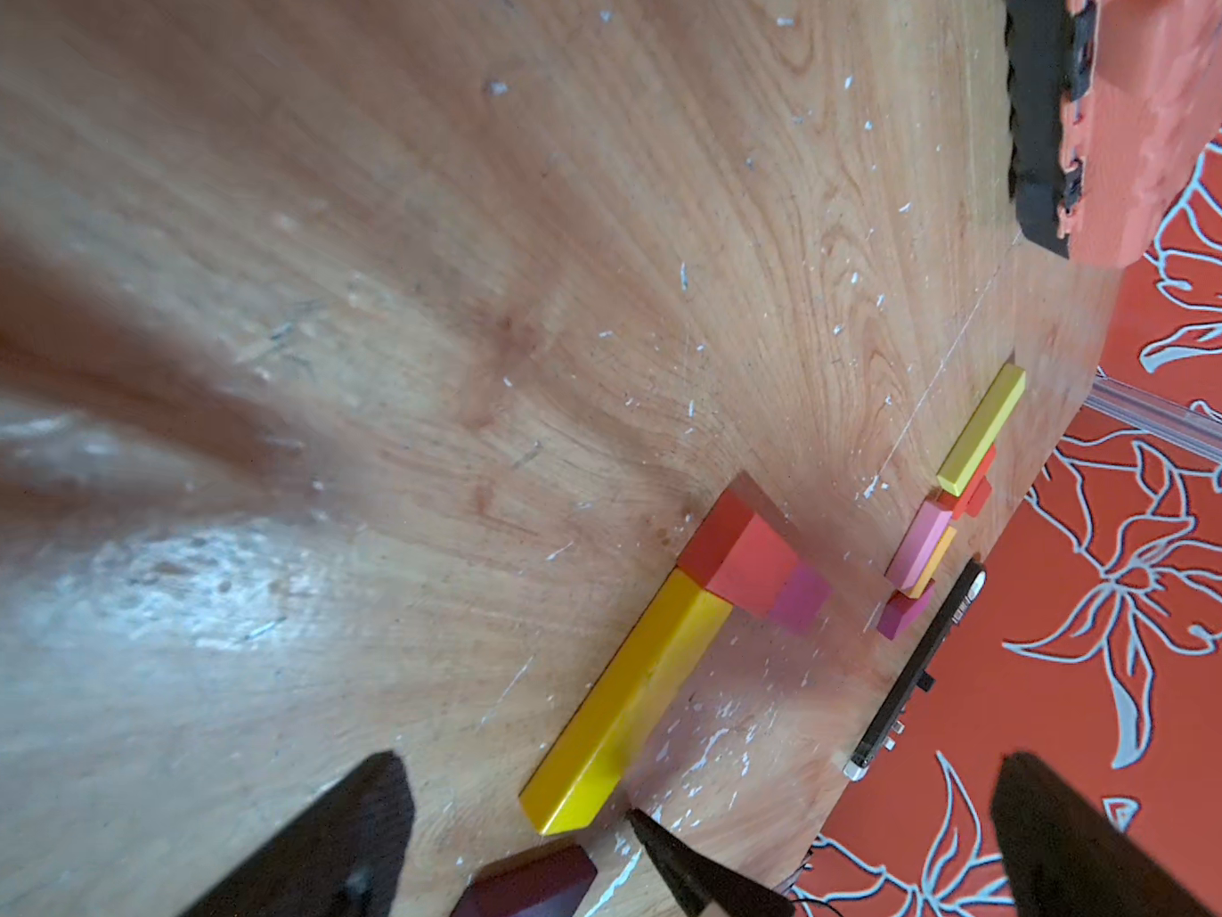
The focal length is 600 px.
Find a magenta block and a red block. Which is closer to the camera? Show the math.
Magenta block: at (804, 595), depth ≈ 27.6 cm
Red block: at (738, 558), depth ≈ 20.8 cm
Comparison: 20.8 < 27.6
Closer to the camera: red block
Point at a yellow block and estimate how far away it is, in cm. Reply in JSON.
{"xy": [626, 702], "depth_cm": 20.0}
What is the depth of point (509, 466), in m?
0.135
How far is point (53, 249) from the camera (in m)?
0.070
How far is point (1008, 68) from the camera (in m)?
0.224
